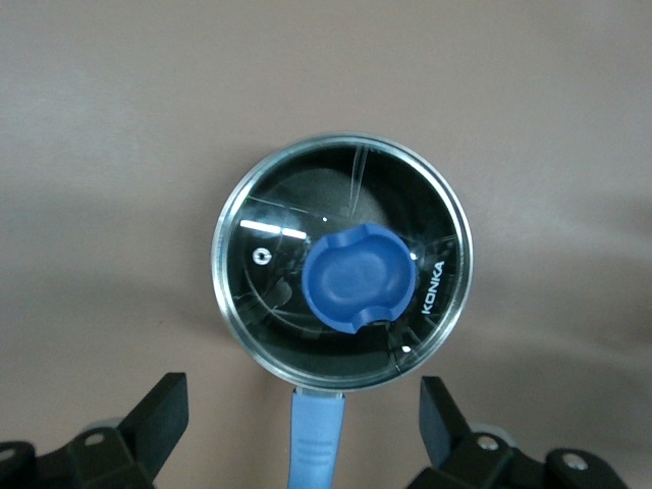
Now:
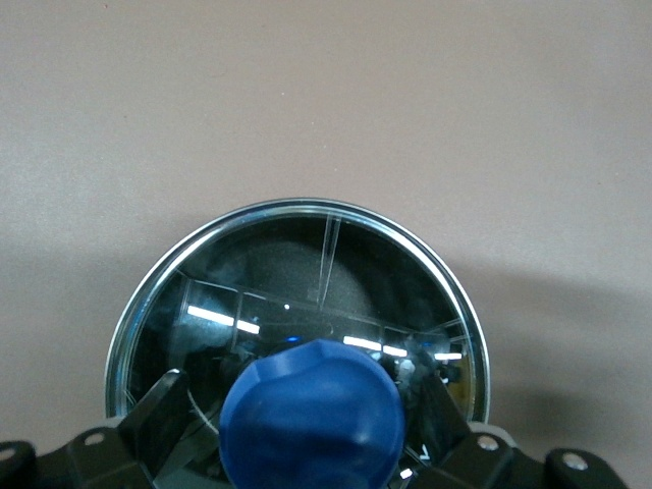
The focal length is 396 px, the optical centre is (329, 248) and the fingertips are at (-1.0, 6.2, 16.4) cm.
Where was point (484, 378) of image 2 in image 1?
[468, 270]
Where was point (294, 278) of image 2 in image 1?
[329, 197]
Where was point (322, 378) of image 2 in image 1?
[366, 246]
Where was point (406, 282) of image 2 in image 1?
[417, 200]
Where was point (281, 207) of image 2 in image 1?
[321, 140]
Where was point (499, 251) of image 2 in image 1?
[491, 181]
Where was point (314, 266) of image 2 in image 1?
[344, 188]
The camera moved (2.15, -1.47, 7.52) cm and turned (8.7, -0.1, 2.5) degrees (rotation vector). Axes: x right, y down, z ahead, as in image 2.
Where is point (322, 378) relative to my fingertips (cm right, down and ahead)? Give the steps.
Same point in image 1: (366, 246)
Lens distortion: small
Corrected for the turn = (366, 246) rotated by (-8.7, 0.1, -2.5) degrees = (368, 305)
Parallax in y = 305 - 378 = -73 px
Pixels from centre = 305 - 248 = 57 px
Depth = (focal length × move down - pixels from centre × move ahead) / parallax = (396 × (-1.47) - 57 × 7.52) / (-73) = (-582.12 - 428.64) / (-73) = -1010.76 / (-73) = 13.8 cm
Right of the camera = (x - centre x) × depth / focal length = (322 - 329) × 13.8 / 396 = -0.2 cm
Down from the camera = (y - centre y) × depth / focal length = (378 - 248) × 13.8 / 396 = 4.5 cm
From the fingertips = (right, down, depth) - fingertips = (-0.2, 4.5, 13.8) - (-1.0, 6.2, 16.4) = (0.8, -1.7, -2.6) cm
Between the fingers? no
